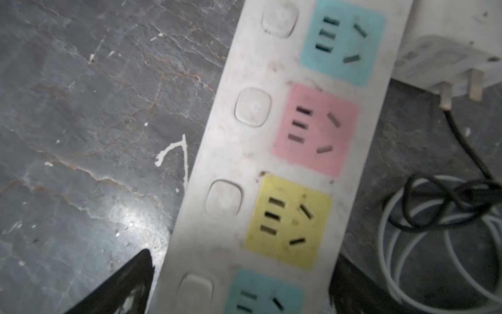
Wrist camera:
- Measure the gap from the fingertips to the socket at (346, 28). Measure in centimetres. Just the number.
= 12.0
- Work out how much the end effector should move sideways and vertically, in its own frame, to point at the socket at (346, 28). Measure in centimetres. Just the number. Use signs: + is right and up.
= (5.2, 10.1)
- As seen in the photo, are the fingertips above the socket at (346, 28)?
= no
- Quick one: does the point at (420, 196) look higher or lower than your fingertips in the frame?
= higher
